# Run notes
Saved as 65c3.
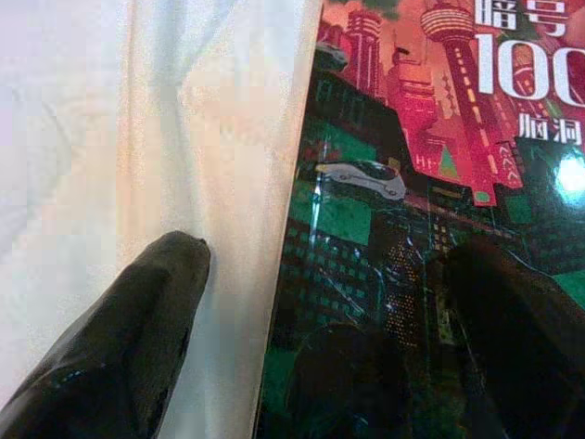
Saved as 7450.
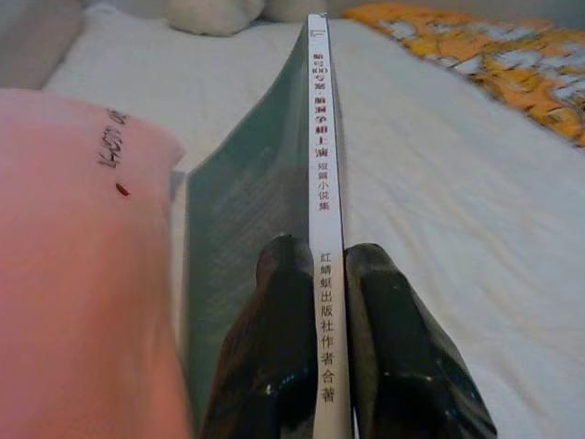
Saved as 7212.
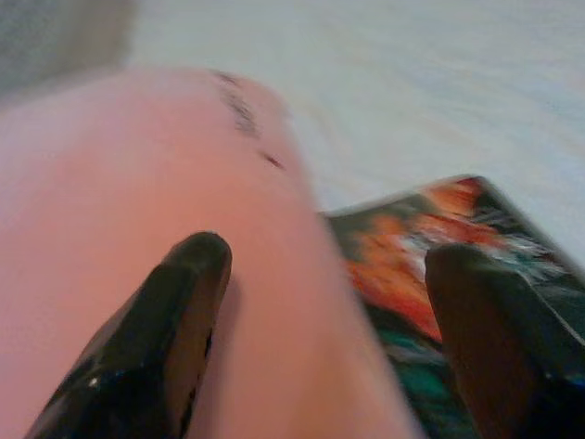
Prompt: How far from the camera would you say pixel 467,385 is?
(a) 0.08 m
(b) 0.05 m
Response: a

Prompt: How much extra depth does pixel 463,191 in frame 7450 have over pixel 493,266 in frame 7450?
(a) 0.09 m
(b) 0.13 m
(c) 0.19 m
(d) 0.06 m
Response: a

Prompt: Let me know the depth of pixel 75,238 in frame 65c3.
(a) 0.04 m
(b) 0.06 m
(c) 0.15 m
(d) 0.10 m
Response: d

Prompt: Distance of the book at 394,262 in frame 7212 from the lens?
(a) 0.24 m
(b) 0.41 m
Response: a

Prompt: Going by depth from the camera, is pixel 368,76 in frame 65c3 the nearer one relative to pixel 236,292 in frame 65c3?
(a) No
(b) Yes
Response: a

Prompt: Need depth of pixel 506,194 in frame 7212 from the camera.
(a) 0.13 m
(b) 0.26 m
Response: b

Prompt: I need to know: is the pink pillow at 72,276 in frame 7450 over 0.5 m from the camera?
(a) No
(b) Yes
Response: a

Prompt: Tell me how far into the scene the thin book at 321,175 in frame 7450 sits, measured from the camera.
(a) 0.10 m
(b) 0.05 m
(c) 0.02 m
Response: a

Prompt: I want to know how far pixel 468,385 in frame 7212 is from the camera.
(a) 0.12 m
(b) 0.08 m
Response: b

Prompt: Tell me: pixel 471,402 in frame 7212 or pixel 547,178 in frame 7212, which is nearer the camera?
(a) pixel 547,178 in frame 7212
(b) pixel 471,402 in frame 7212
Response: b

